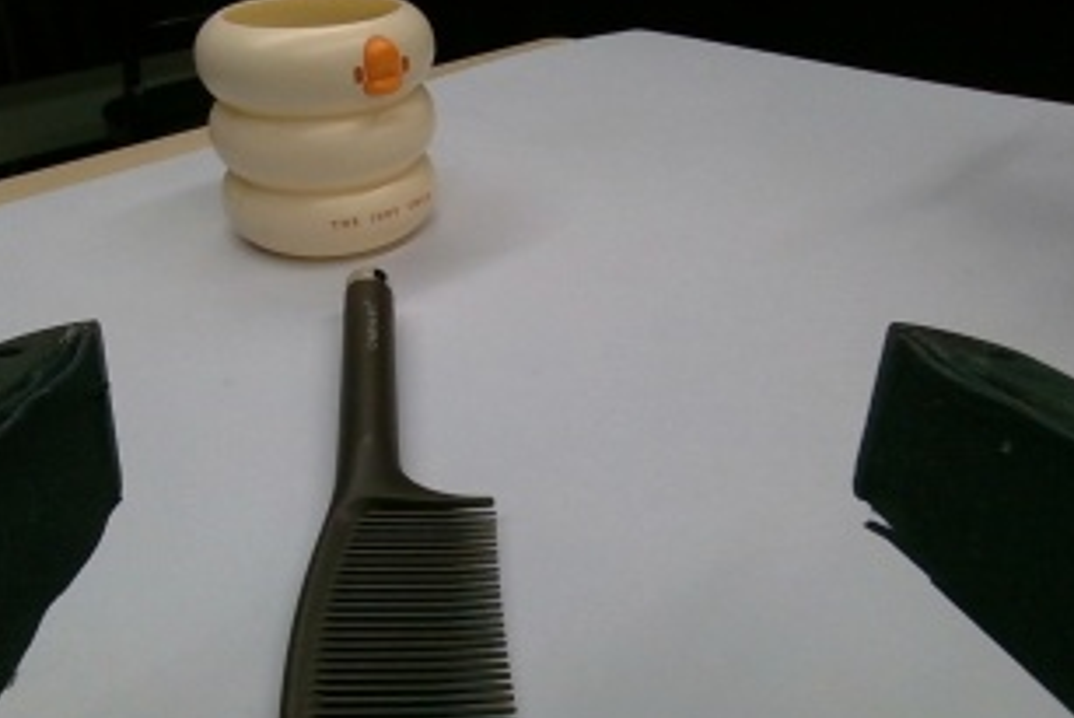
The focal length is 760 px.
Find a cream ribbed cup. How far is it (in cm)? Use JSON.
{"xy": [313, 57], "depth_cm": 29.1}
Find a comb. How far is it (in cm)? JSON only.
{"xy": [400, 695], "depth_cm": 16.8}
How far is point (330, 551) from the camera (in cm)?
19.6
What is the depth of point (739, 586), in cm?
19.3
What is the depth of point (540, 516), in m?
0.21
